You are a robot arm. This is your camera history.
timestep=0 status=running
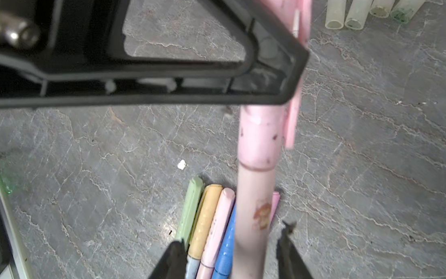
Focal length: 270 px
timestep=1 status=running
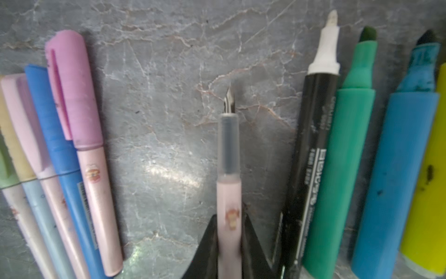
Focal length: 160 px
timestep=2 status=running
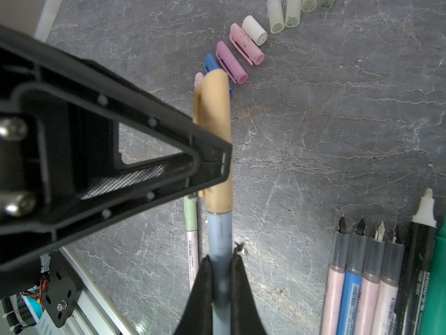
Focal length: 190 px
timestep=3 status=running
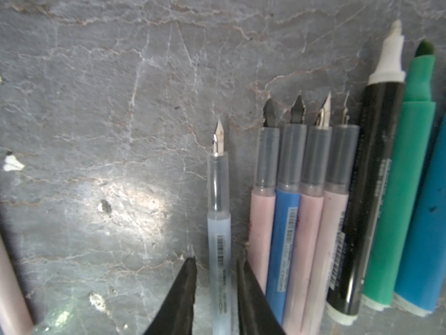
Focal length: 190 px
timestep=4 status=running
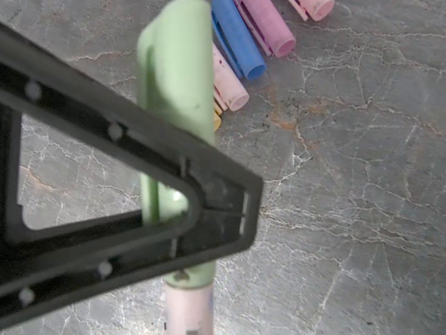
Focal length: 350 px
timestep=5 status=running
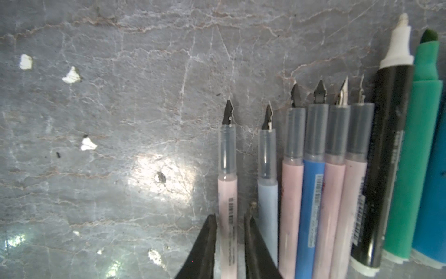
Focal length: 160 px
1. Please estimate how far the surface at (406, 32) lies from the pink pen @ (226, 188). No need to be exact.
5 in.
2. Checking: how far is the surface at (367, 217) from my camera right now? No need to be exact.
4 in.
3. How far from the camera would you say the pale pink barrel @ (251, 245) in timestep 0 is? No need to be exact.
4 in.
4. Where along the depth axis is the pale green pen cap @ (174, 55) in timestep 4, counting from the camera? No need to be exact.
3 in.
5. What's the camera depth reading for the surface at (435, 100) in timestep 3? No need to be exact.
4 in.
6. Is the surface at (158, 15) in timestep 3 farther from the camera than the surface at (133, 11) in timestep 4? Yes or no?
No.
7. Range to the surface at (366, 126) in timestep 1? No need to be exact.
3 in.
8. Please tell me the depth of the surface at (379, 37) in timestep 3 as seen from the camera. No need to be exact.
4 in.
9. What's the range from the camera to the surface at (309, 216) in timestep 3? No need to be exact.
4 in.
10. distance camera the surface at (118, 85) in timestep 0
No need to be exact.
3 in.
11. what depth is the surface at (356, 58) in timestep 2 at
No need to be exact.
7 in.
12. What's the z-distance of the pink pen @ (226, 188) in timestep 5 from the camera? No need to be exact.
4 in.
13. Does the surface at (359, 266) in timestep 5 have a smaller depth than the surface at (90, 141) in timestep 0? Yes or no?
Yes.
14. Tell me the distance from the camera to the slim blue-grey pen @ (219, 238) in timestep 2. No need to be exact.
3 in.
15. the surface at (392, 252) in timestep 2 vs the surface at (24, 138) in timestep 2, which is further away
The surface at (392, 252) in timestep 2.
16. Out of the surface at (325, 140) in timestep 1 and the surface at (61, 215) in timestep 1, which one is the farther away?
The surface at (61, 215) in timestep 1.
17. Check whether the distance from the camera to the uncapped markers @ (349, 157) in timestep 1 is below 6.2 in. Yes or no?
Yes.
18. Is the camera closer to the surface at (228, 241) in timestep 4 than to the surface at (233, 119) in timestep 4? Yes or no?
Yes.
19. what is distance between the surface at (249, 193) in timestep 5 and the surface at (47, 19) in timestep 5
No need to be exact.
6 in.
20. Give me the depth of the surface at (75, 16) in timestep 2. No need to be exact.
15 in.
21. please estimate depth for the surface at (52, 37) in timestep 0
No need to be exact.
3 in.
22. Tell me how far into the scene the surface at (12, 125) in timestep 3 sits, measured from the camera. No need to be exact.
4 in.
